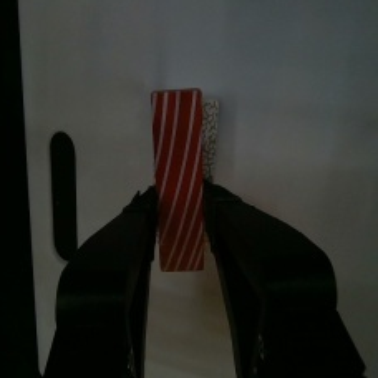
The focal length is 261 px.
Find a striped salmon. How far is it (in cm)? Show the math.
Location: (179, 178)
Edge pixels: (155, 180), (202, 179)
Size in pixels = sqrt((202 - 155)**2 + (180 - 179)**2) = 47 px
Physical size ~ 2.4 cm
Depth = focal length * physical size / size in pixels = 261 * 2.4 / 47 = 13.3 cm
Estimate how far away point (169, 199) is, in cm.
13.1
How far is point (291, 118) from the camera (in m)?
0.160
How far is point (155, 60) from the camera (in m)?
0.178
